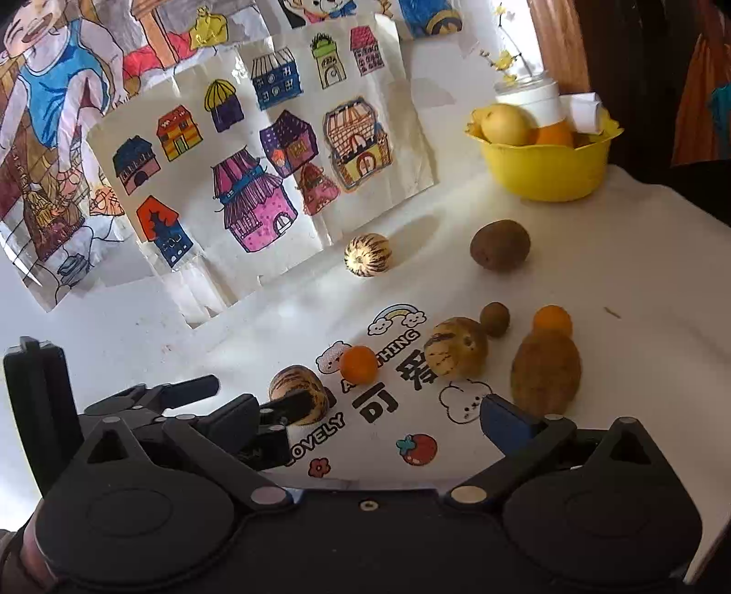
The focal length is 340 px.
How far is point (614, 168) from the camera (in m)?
0.384
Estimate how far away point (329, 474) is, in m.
0.245
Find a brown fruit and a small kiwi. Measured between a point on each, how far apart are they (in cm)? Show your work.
Brown fruit: pixel (546, 370), depth ≈ 19.6 cm
Small kiwi: pixel (495, 319), depth ≈ 27.4 cm
Gap in the image plane ≈ 3.3 cm
Depth gap = 27.4 - 19.6 = 7.8 cm
Distance = sqrt(gap in the image plane^2 + depth gap^2) = sqrt(3.3^2 + 7.8^2) = 8.5 cm
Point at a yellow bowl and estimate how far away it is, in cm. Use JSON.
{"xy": [544, 174], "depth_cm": 33.5}
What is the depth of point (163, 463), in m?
0.072
